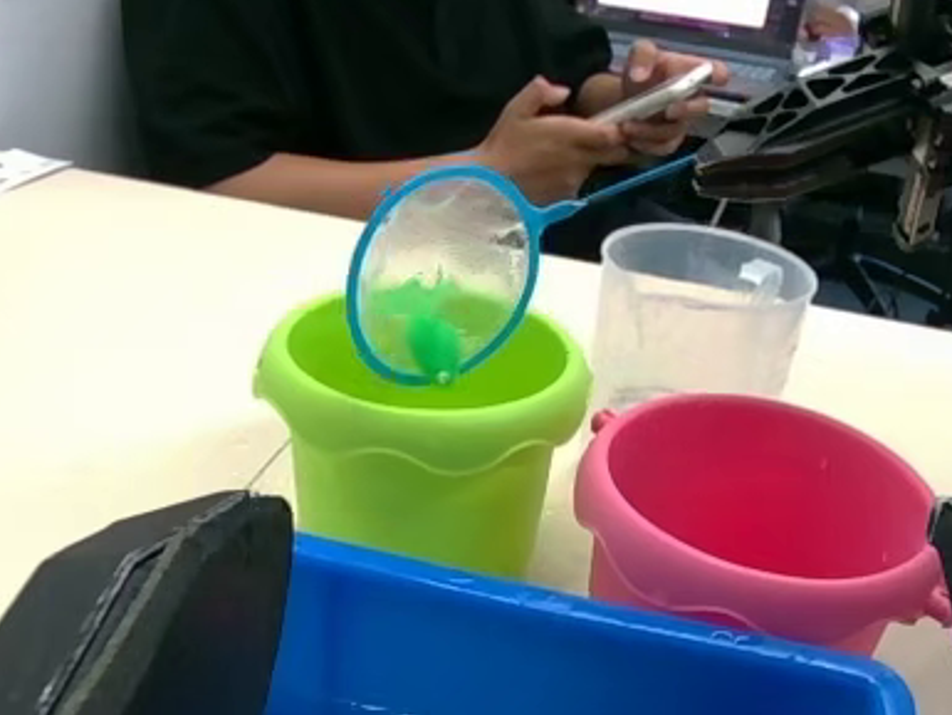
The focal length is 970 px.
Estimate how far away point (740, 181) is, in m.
0.32
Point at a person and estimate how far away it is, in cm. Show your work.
Position in the image: (369, 28)
Opposite edges: (124, 49), (658, 49)
Apparent size = 658 - 124 = 534 px
Actual size ≈ 46.2 cm
Depth = focal length · actual size / apparent size = 970 · 46.2 / 534 = 83.9 cm
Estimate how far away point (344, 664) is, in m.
0.27
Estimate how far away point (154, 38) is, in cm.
80.9
